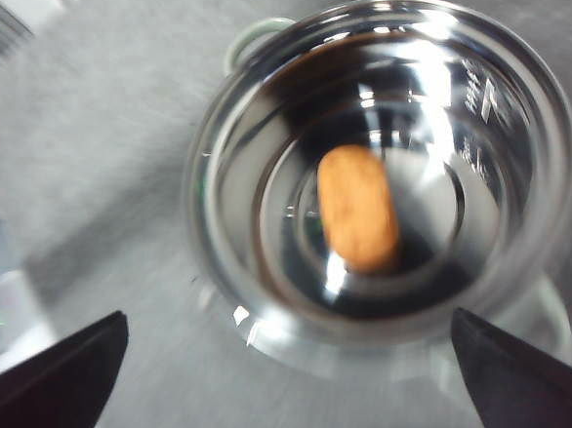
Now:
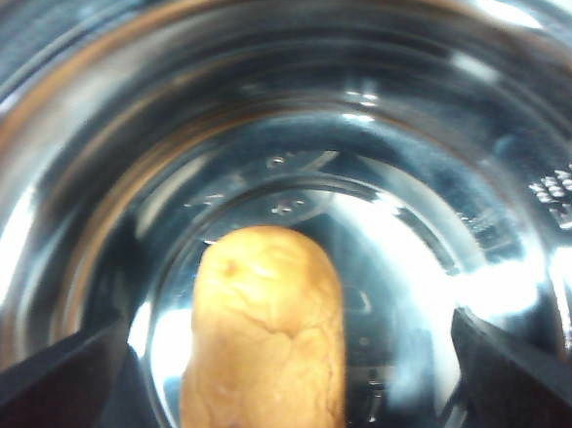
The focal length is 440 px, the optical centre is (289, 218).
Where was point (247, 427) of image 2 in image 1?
[350, 208]
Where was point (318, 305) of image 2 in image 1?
[370, 164]
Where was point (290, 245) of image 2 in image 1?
[355, 149]
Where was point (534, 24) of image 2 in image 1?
[421, 41]
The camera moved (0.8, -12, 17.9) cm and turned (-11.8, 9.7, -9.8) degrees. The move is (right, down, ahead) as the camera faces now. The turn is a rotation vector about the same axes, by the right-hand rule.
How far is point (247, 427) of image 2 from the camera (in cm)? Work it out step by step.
Match in image 1: (350, 208)
Lens distortion: small
Without the rotation = (350, 208) rotated by (11.8, -9.7, 9.8) degrees = (284, 121)
Parallax in y = 121 − 427 = -306 px
Pixels from centre = 121 − 218 = -97 px
Depth = (focal length × move down − pixels from centre × move ahead) / parallax = (440 × (-12) − (-97) × 17.9) / (-306) = (-5280 − (-1736.3)) / (-306) = -3543.7 / (-306) = 11.6 cm
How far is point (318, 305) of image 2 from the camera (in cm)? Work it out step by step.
Match in image 1: (370, 164)
Lens distortion: small
Without the rotation = (370, 164) rotated by (11.8, -9.7, 9.8) degrees = (313, 79)
Parallax in y = 79 − 305 = -226 px
Pixels from centre = 79 − 218 = -139 px
Depth = (focal length × move down − pixels from centre × move ahead) / parallax = (440 × (-12) − (-139) × 17.9) / (-226) = (-5280 − (-2488.1)) / (-226) = -2791.9 / (-226) = 12.4 cm
